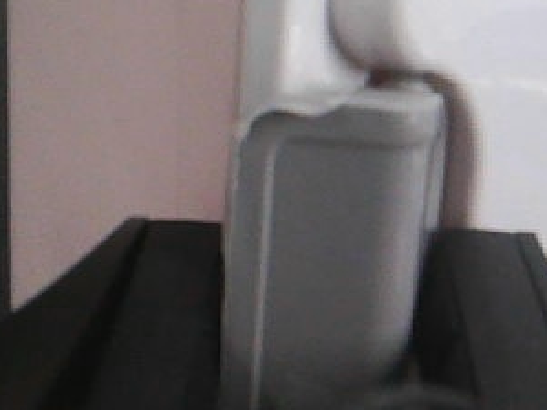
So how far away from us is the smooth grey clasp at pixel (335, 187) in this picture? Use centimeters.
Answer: 9
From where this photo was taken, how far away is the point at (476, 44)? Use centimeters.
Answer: 10
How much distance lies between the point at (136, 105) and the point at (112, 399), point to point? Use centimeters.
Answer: 5
